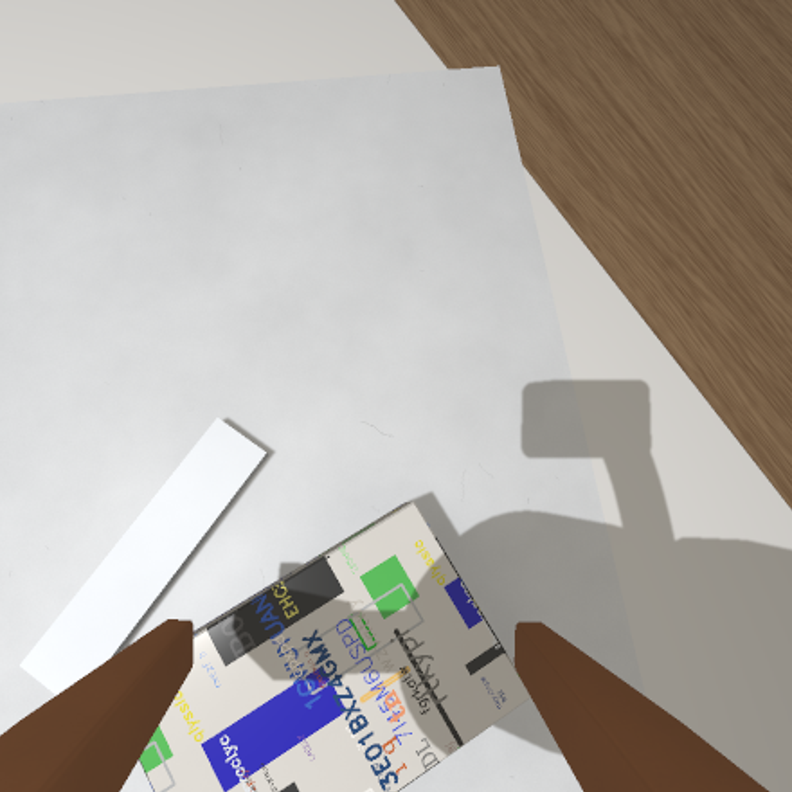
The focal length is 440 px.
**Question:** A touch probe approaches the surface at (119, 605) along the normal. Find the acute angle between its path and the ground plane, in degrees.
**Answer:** 90°

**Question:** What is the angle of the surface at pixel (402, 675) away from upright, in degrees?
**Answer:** 90°

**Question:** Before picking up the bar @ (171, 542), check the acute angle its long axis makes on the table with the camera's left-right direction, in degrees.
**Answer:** 56°

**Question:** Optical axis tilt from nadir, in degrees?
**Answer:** 17°

